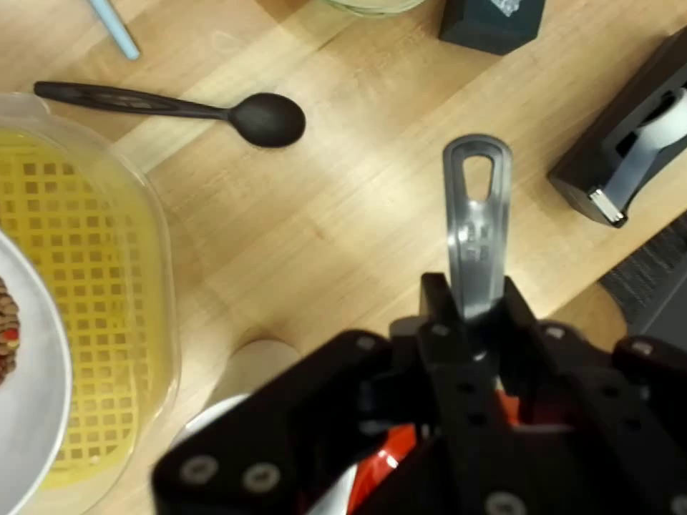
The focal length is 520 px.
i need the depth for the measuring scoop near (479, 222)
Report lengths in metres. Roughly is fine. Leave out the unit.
0.14
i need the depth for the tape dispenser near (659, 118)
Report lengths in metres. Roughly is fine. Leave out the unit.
0.33
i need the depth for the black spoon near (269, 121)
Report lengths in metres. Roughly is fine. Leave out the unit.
0.34
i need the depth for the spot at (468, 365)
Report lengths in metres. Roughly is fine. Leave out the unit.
0.11
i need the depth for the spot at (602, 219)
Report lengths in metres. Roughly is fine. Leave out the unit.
0.34
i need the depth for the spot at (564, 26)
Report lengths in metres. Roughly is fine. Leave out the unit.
0.37
